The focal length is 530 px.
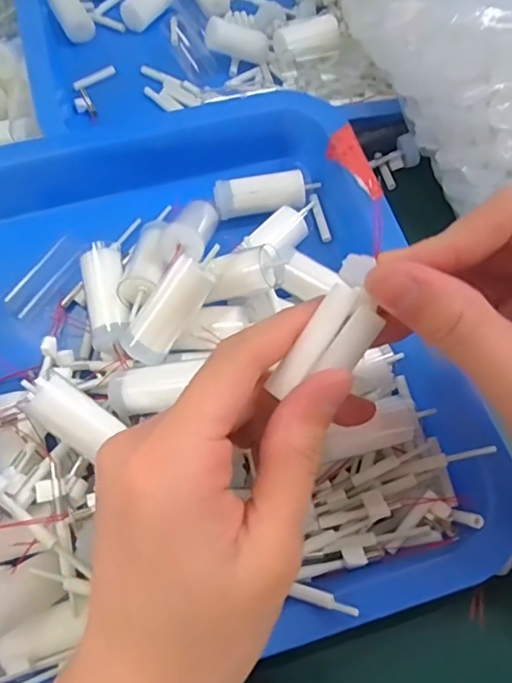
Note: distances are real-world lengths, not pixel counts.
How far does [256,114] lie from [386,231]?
0.107 meters

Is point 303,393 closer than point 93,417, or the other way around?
point 303,393

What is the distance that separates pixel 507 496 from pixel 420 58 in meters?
0.232

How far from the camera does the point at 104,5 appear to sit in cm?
38.5

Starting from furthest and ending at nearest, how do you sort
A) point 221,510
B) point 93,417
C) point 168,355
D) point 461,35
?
point 461,35 → point 168,355 → point 93,417 → point 221,510

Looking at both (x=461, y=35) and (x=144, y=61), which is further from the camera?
(x=144, y=61)

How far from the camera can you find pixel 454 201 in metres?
0.295

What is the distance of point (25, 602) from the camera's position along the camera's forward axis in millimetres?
202

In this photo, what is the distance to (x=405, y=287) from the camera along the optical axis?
0.483ft

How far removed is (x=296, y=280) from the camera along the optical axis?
255 millimetres

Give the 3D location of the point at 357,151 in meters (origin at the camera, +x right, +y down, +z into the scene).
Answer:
(0.054, -0.102, 0.281)

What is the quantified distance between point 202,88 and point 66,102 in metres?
0.089

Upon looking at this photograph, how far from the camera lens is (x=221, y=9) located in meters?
0.388

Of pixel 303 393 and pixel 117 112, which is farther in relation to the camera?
pixel 117 112

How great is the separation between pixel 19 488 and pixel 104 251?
117 millimetres

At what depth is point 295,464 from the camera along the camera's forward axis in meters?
0.147

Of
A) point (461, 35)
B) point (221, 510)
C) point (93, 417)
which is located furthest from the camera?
point (461, 35)

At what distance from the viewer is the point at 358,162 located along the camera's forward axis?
277 millimetres

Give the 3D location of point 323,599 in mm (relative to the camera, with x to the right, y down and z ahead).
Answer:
(25, 94, 192)

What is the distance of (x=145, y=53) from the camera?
36.4 centimetres

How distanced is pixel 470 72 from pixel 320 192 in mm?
96

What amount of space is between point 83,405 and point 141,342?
0.116 ft

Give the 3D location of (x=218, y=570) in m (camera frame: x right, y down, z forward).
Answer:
(-0.009, 0.057, 0.132)
